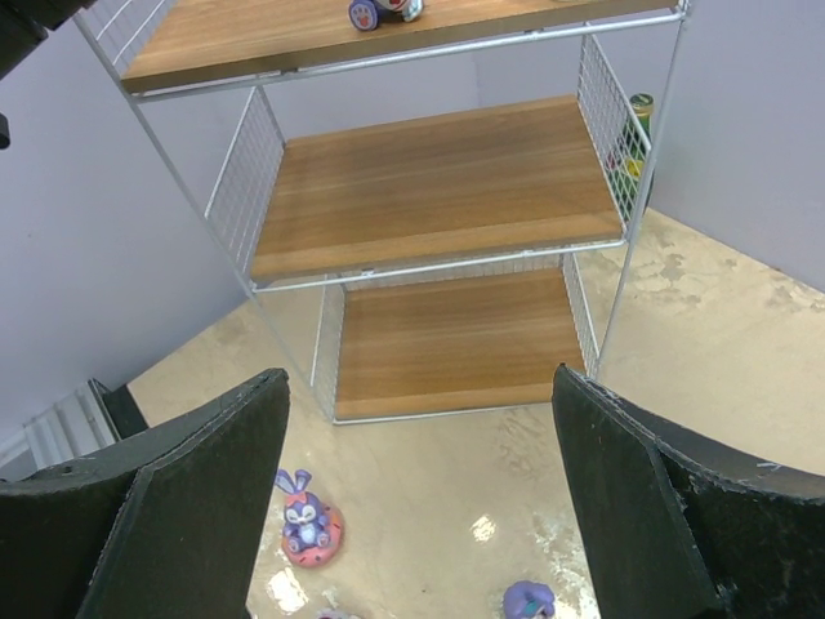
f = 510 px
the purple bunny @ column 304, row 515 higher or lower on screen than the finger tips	lower
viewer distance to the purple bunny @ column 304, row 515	49.4 cm
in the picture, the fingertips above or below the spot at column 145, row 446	above
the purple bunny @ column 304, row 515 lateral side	left
